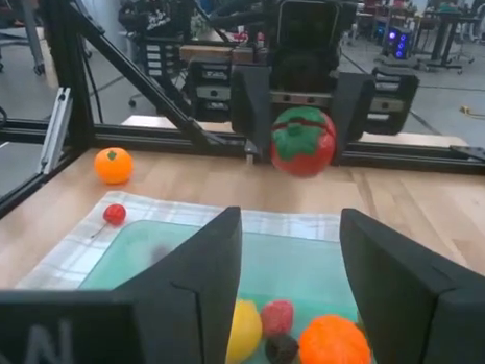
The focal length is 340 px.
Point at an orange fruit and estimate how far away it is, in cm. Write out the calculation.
Pixel: (114, 164)
Edge pixels: (94, 166), (131, 166)
Span in the image = 131 - 94 = 37 px
Physical span: about 5.1 cm
Distance = focal length * physical span / span in the image = 340 * 5.1 / 37 = 46.9 cm
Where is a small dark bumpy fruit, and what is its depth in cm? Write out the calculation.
Pixel: (281, 343)
Edge pixels: (265, 349), (297, 349)
Span in the image = 297 - 265 = 32 px
Physical span: about 2.5 cm
Distance = focal length * physical span / span in the image = 340 * 2.5 / 32 = 26.6 cm
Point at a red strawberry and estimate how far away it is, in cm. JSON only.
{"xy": [279, 310], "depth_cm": 28.2}
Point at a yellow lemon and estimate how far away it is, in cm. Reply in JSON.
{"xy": [246, 323], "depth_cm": 25.1}
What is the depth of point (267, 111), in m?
0.257
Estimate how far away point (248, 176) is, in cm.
54.1
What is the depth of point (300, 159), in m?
0.209
